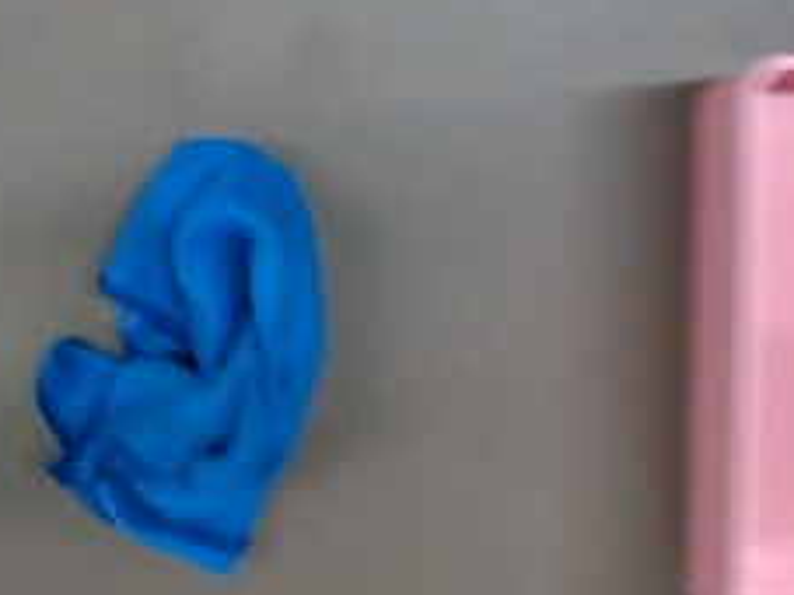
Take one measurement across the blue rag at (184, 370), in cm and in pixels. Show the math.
Actual span ≈ 15.0 cm
Opposite edges: (113, 524), (280, 165)
Span in the image = √((280 - 113)² + (524 - 165)²) = 396 px
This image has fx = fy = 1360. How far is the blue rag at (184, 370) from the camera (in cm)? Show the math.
Distance = focal length × actual span / span in the image = 1360 × 15.0 / 396 = 51.5 cm
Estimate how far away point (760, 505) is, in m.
0.554
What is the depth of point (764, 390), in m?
0.548
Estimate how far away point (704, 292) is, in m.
0.528
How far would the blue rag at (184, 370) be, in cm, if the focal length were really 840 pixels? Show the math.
Distance = focal length × actual span / span in the image = 840 × 15.0 / 396 = 31.8 cm
